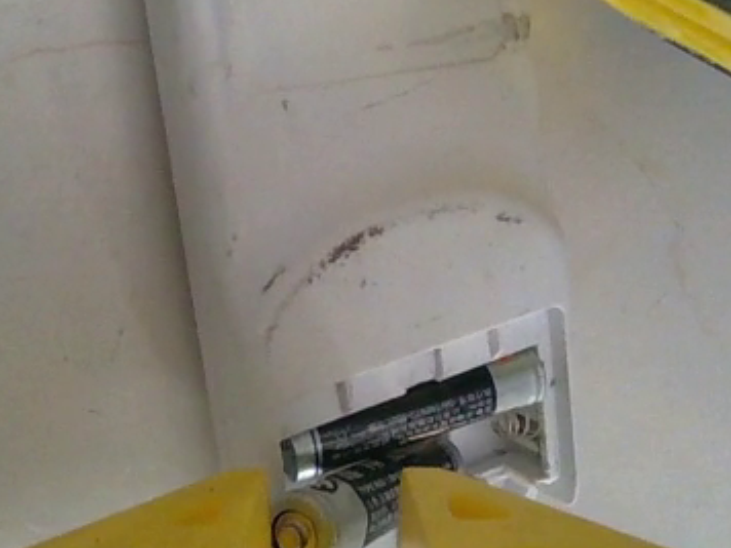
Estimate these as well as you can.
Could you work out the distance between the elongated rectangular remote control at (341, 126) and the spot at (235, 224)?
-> 0.7 in
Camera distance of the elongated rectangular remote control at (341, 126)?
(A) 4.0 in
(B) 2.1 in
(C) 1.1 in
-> A
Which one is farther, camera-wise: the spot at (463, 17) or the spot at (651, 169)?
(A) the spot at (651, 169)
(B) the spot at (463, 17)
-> A
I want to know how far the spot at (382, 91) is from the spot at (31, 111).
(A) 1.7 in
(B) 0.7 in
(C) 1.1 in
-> A
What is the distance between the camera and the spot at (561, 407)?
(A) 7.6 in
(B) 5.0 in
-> B
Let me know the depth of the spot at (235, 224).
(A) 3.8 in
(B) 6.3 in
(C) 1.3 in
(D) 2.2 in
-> A
